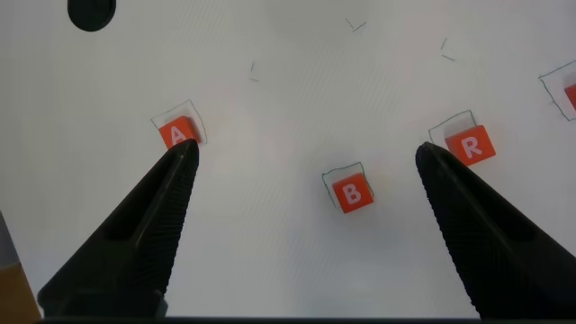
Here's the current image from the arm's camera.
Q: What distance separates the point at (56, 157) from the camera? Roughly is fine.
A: The depth is 13 inches.
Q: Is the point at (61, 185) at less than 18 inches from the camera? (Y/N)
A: Y.
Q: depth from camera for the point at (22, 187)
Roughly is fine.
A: 13 inches or so.
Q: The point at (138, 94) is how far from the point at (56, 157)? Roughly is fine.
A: Just about 5 inches.
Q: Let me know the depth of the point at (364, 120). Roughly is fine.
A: Approximately 11 inches.
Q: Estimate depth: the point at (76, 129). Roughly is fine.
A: 13 inches or so.
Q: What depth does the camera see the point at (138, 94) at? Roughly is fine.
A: 12 inches from the camera.
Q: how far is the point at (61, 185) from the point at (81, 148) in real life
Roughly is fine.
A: They're about 2 inches apart.
